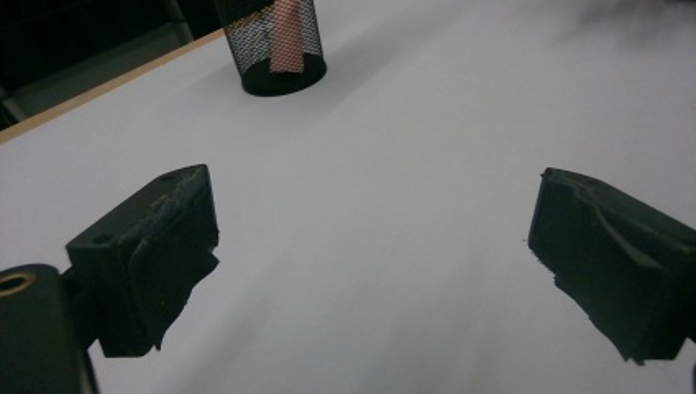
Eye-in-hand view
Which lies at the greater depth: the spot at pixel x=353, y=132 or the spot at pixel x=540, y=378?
spot at pixel x=353, y=132
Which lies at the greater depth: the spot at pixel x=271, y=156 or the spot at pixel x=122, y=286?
spot at pixel x=271, y=156
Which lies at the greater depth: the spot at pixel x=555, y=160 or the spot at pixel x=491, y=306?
spot at pixel x=555, y=160
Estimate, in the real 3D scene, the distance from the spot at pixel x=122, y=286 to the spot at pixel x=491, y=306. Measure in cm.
13.1
